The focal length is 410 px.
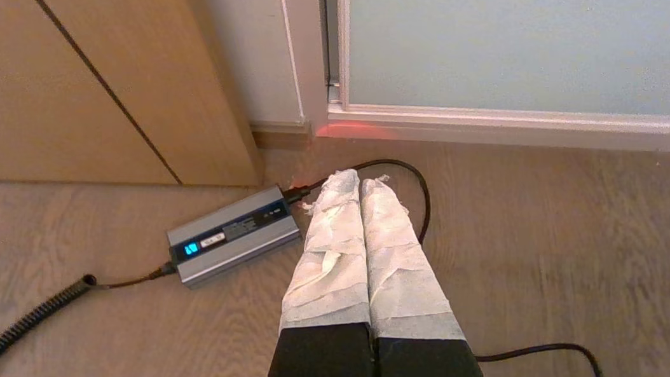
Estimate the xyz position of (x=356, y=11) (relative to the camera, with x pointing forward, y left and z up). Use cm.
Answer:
(62.1, -3.0, 26.1)

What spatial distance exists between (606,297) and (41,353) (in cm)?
99.6

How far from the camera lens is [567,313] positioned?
0.713 meters

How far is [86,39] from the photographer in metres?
0.481

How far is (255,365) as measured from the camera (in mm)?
684

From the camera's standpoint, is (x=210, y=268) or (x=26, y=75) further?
(x=210, y=268)

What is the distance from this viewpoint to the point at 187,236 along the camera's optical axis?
733mm

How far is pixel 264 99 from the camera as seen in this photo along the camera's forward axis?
0.771 metres

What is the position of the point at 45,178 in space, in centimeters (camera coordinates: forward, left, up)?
(81.0, 58.9, 2.0)

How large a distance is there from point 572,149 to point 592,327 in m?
0.351

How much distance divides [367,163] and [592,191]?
1.427 ft

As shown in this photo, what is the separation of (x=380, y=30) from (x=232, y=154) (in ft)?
1.027

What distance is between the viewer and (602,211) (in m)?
0.795

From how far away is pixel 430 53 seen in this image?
2.253ft

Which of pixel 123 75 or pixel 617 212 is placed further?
pixel 617 212

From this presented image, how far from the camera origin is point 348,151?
0.867 metres

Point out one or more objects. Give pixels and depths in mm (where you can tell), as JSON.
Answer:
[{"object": "wood-grain floor", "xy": [545, 236], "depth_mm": 776}, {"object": "coiled lead", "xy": [4, 339], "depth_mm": 695}, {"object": "brown wooden side panel", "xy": [35, 79], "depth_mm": 543}, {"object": "small silver power brick", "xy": [233, 234], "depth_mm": 735}, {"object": "black cable", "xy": [426, 192]}]
